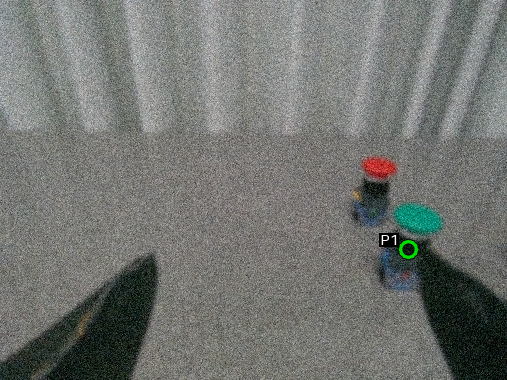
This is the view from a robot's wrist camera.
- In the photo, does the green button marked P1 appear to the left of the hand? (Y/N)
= N
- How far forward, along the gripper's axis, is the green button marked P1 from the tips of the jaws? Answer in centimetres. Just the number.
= 13.6
